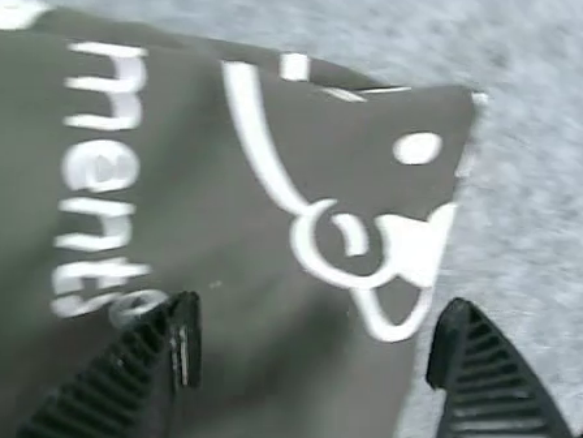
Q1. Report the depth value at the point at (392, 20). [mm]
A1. 175 mm

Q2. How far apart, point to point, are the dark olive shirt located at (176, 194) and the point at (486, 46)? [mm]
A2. 103 mm

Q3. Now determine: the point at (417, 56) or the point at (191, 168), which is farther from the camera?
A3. The point at (417, 56)

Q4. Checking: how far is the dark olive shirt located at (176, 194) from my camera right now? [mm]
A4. 149 mm

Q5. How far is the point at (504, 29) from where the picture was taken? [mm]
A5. 180 mm

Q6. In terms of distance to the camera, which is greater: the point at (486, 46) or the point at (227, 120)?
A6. The point at (486, 46)

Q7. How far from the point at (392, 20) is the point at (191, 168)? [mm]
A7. 76 mm

